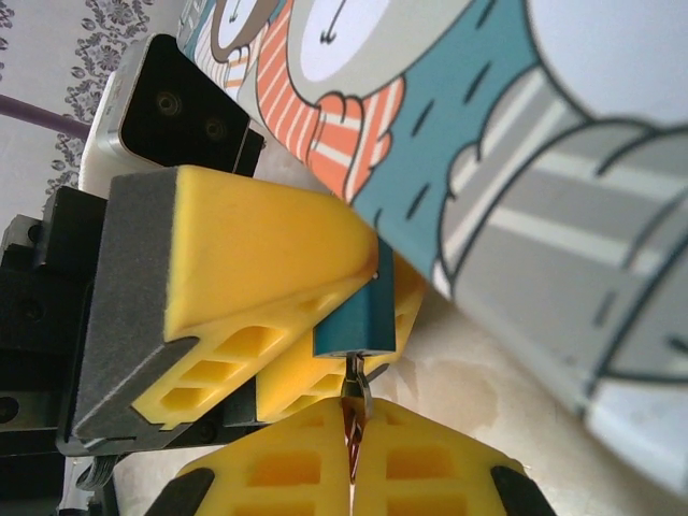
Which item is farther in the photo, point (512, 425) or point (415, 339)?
point (415, 339)

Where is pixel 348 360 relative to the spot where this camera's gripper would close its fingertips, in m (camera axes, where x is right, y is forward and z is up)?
(0.000, -0.002, 0.014)

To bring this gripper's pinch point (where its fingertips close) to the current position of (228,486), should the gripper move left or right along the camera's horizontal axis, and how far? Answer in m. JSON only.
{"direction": "left", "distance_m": 0.017}

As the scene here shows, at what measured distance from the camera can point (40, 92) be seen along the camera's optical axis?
51.2 cm

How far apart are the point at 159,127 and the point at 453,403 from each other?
0.418ft

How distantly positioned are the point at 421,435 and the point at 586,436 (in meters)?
0.05

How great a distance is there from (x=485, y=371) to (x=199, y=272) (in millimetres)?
82

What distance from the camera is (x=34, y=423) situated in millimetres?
101

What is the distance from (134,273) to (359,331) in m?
0.04

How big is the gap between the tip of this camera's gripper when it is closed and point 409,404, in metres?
0.05

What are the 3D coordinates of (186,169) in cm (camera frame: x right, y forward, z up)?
(-3.0, 8.0, 1.8)

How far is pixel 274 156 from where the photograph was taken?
0.25 m

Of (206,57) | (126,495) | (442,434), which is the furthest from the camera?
(126,495)

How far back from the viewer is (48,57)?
50.8 cm

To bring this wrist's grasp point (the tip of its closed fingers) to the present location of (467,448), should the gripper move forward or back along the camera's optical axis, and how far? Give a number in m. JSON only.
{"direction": "back", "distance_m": 0.024}

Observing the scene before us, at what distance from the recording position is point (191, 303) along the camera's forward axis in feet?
0.23

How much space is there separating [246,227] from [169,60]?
0.312ft

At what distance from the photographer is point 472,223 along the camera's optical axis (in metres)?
0.04

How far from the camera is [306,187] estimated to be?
0.696 ft

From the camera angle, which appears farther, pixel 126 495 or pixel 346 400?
pixel 126 495

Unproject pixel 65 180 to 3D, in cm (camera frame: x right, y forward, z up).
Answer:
(-36.5, 54.7, 10.8)

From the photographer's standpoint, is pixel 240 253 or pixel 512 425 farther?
pixel 512 425

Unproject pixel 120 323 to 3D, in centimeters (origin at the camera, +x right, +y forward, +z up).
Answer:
(-4.2, 7.9, -1.1)

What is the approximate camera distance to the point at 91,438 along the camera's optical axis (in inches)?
3.40

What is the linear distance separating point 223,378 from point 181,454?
24.3 centimetres

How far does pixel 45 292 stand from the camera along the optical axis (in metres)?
0.10

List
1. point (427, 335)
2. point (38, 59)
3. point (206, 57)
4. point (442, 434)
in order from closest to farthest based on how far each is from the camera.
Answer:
1. point (442, 434)
2. point (206, 57)
3. point (427, 335)
4. point (38, 59)
